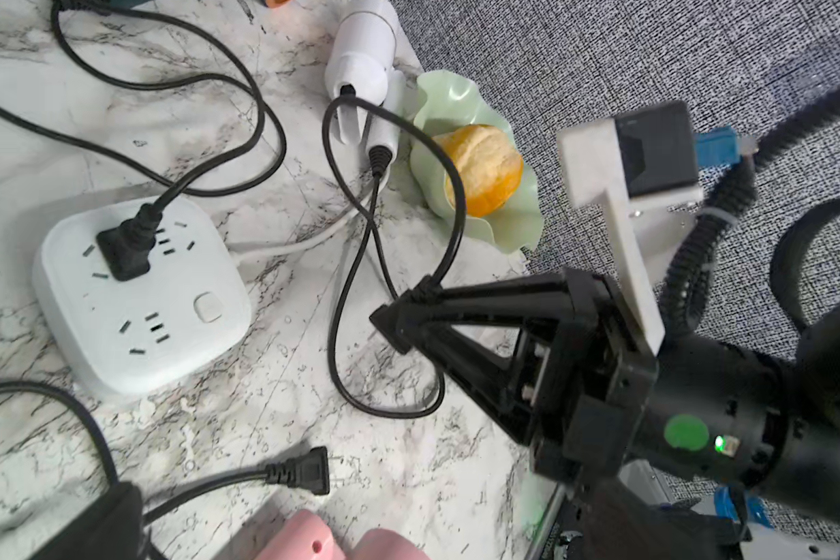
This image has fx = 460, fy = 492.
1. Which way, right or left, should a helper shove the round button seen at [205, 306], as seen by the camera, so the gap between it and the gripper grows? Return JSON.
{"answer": "left"}
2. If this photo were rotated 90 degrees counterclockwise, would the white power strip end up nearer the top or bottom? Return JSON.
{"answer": "bottom"}
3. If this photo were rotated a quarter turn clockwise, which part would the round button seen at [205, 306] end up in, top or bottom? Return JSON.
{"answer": "top"}
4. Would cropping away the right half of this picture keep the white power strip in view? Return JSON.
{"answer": "yes"}
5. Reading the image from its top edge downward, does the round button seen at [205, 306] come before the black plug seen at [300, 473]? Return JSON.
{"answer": "yes"}
